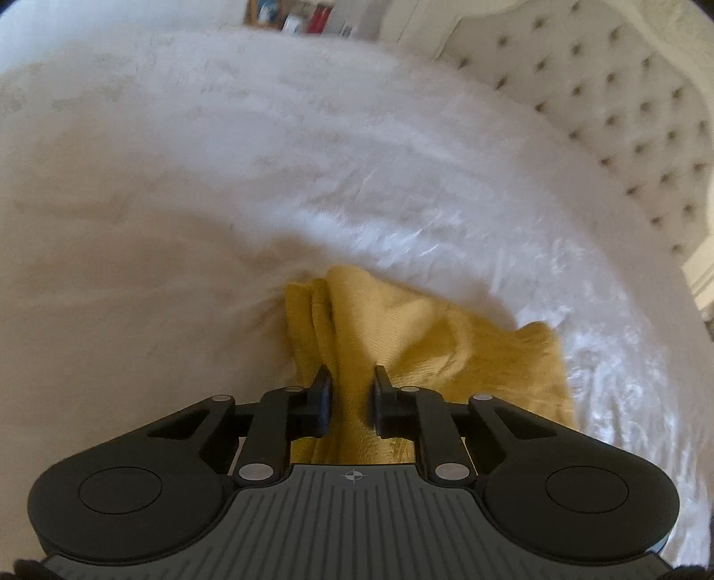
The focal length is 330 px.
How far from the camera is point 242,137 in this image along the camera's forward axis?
0.751ft

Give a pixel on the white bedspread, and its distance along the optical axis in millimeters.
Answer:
(179,188), 173 millimeters

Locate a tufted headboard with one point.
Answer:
[603, 103]

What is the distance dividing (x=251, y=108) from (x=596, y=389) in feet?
1.402

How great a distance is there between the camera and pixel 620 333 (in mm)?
346

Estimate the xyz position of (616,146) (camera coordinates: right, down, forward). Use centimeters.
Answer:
(88.3, -52.0, 76.9)

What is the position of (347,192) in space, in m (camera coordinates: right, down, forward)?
(-0.006, -0.080, 0.238)

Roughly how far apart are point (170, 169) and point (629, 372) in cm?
51.8

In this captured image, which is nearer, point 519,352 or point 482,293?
point 519,352

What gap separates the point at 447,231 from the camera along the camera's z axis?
0.267 meters

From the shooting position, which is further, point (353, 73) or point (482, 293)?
point (353, 73)

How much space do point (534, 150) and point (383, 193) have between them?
64.7 centimetres

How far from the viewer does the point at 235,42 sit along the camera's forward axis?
0.356m

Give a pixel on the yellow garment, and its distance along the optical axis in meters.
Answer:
(429, 339), 0.168 meters

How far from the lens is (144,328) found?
124 mm

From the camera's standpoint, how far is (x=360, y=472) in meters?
0.063

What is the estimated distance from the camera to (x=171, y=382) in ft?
0.388

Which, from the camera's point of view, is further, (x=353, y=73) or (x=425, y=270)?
(x=353, y=73)

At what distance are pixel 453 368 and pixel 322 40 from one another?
27.74 inches

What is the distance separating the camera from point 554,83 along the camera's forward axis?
0.771 meters
